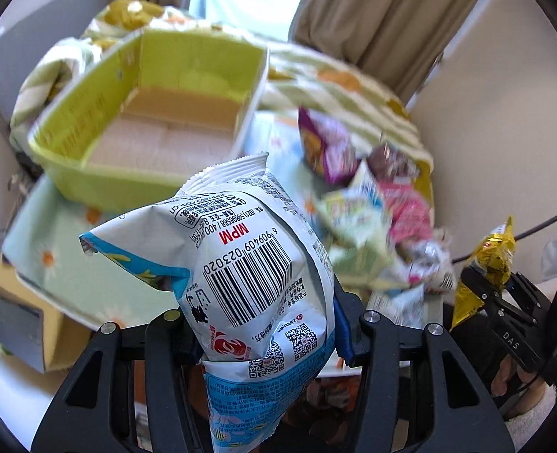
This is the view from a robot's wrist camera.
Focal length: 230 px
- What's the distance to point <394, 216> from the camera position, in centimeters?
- 37.1 cm
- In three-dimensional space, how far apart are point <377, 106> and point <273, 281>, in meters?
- 1.277 m
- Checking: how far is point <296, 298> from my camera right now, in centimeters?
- 7.9 cm
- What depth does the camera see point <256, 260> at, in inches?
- 2.8 in
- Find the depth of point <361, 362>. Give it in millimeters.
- 65 mm
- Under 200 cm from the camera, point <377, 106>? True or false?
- true
